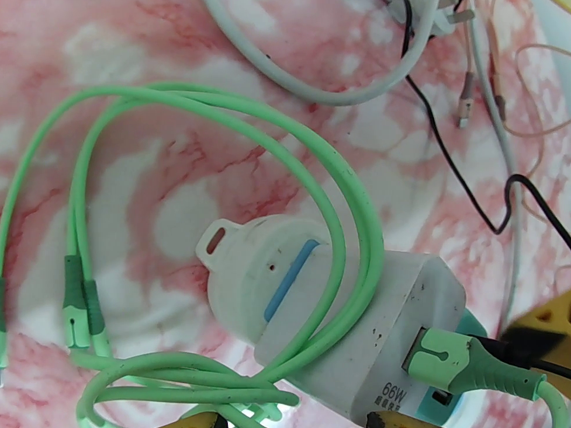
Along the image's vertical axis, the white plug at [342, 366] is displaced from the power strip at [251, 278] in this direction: down.
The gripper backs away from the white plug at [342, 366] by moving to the left.
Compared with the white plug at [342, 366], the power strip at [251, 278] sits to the left in the photo.
